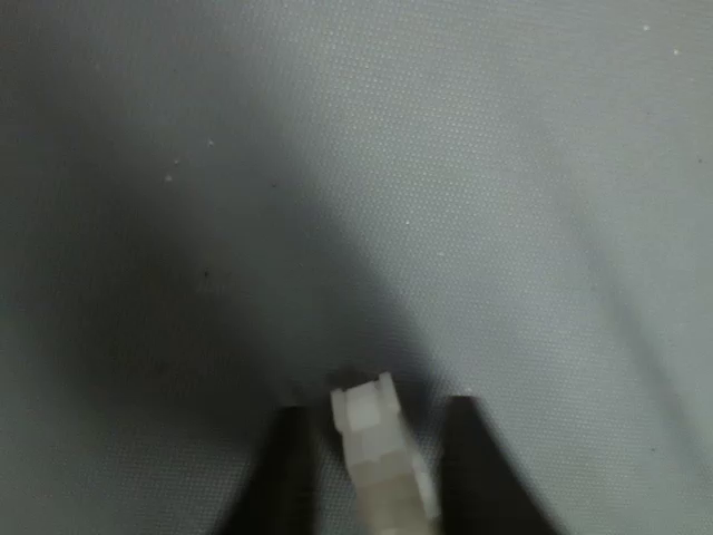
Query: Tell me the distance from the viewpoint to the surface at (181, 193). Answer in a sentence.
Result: The distance between the lens and the surface at (181, 193) is 4.3 inches.
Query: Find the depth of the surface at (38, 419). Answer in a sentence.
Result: Along the camera's viewing axis, the surface at (38, 419) is 4.5 inches out.
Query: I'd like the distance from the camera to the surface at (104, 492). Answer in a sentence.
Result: The range from the camera to the surface at (104, 492) is 4.7 inches.
